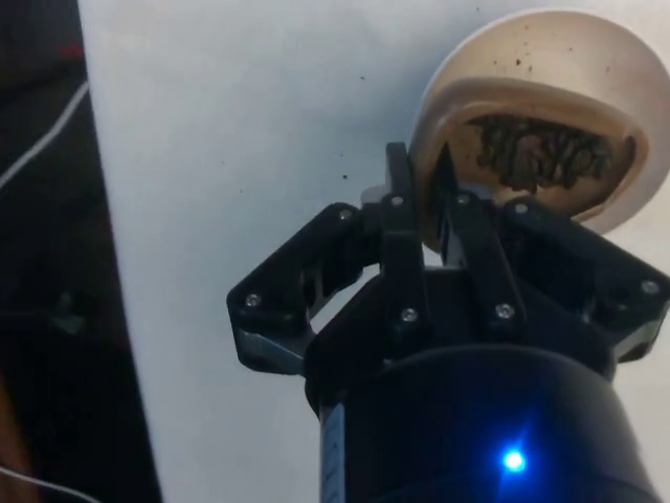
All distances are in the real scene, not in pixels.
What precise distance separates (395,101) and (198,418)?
336mm

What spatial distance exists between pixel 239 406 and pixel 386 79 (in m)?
0.305

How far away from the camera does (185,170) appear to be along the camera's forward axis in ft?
1.389

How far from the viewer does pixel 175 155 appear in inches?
16.52

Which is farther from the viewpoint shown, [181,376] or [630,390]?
[181,376]

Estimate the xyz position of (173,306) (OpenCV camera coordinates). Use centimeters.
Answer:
(-12.7, 3.4, 49.2)

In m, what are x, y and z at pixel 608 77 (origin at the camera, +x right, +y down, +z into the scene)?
(0.132, -0.090, 0.311)

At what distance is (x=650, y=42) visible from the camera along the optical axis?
12.36 inches

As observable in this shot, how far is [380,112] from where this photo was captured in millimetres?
368

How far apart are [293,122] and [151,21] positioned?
0.100 metres

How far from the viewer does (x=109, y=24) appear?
1.259 ft

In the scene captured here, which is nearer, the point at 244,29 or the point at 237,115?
the point at 244,29

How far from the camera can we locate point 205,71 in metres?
0.383

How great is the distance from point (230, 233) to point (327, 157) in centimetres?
9.5

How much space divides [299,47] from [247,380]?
0.889 feet

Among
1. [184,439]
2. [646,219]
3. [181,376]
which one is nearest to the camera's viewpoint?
[646,219]

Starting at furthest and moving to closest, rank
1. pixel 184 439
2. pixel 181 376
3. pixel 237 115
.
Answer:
pixel 184 439 → pixel 181 376 → pixel 237 115

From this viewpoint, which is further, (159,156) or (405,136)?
(159,156)

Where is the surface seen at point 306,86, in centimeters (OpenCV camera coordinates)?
(-1.8, -10.3, 37.2)

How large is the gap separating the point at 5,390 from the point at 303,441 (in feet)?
1.171

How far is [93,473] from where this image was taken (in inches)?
30.10

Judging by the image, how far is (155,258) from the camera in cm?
47.1

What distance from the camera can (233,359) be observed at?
50.6 centimetres
